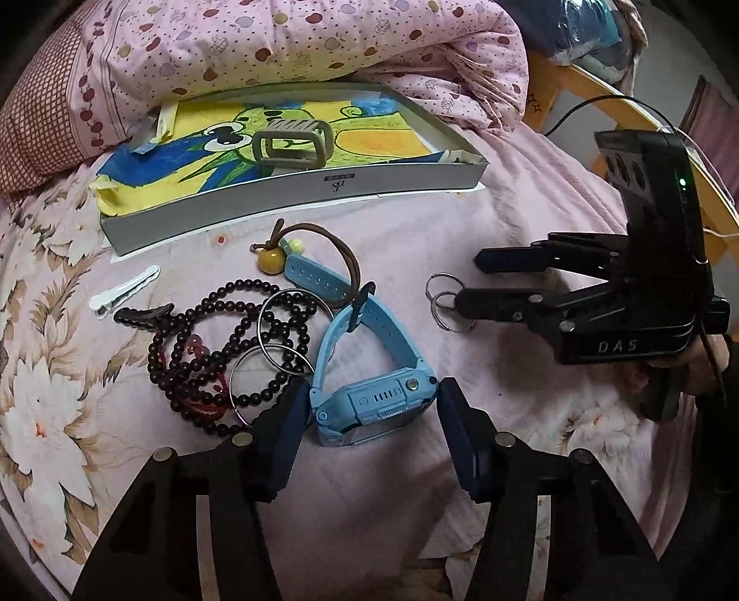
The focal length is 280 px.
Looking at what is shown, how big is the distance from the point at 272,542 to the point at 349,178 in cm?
22.0

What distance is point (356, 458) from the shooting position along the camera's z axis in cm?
11.2

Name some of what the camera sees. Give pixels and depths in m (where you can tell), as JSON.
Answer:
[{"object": "grey box", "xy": [293, 189], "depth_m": 0.178}, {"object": "blue watch", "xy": [374, 407], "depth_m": 0.096}, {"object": "yellow bead", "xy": [273, 260], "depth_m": 0.156}, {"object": "rolled quilt", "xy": [295, 41]}]

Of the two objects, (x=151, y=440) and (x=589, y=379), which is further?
(x=589, y=379)

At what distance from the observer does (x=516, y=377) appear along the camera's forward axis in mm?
146

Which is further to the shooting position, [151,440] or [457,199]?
[457,199]

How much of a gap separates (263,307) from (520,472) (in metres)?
0.133

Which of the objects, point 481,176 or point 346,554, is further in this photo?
point 481,176

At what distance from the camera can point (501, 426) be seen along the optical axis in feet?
0.421

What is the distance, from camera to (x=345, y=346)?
0.141 m

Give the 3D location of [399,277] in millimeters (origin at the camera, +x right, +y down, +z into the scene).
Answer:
(18, -21, 174)

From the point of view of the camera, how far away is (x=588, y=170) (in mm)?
365

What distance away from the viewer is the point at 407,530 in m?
0.096

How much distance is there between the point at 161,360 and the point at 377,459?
0.363 ft

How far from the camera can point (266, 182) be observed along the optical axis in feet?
0.530

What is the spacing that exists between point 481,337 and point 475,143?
0.316 metres

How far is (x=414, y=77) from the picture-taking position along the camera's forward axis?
32.1 cm

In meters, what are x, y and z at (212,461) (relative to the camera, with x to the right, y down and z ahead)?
(-0.044, 0.041, 0.061)
